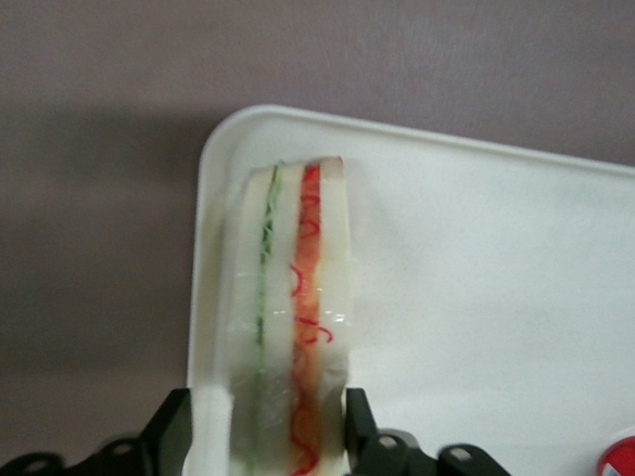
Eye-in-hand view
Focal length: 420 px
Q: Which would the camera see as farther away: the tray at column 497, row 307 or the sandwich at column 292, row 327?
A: The tray lies farther out.
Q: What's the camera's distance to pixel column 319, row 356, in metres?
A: About 0.135 metres.
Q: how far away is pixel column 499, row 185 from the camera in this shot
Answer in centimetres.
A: 21.4 centimetres.
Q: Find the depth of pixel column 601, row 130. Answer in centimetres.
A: The depth is 20.8 centimetres.
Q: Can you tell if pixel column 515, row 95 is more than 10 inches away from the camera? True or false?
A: False
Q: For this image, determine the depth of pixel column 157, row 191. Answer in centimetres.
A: I'd say 21.6 centimetres.
